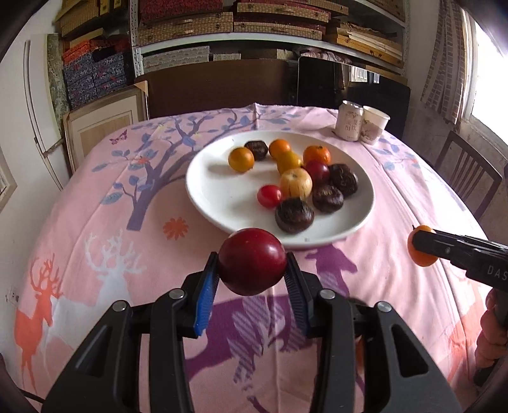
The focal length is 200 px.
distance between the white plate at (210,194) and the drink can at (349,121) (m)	0.36
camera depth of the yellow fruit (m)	0.22
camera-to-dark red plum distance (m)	0.10
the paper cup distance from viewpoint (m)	0.36
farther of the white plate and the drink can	drink can
